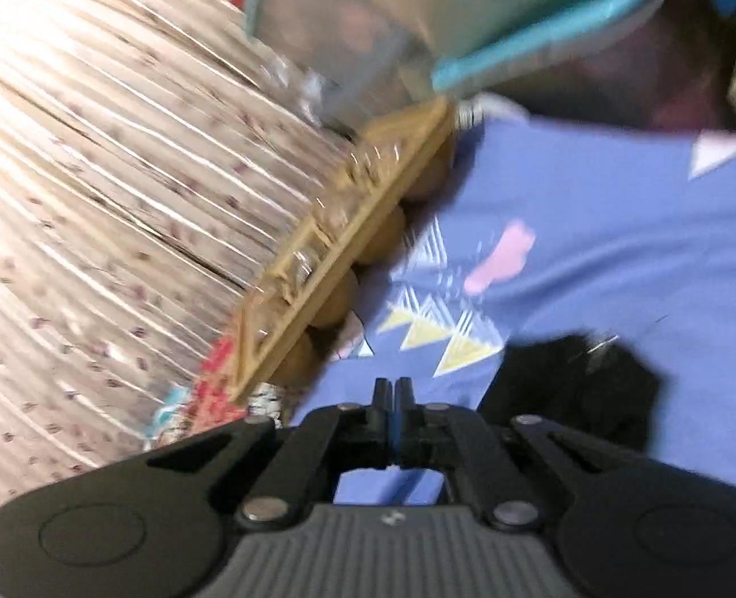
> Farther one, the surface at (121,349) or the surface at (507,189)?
surface at (121,349)
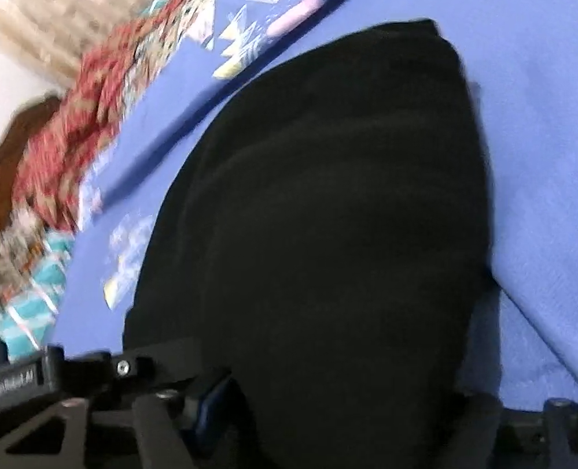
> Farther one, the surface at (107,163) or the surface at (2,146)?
surface at (2,146)
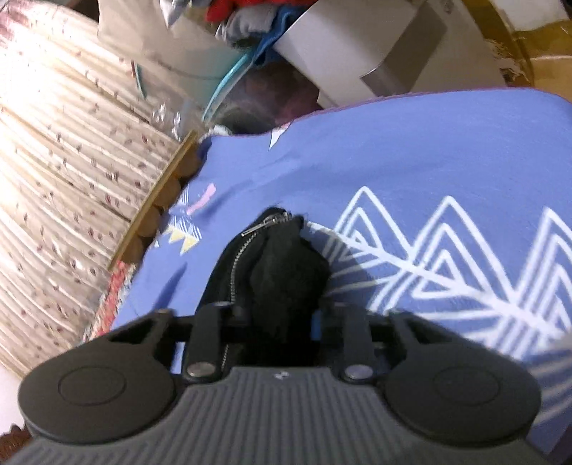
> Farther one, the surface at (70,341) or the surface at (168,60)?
surface at (70,341)
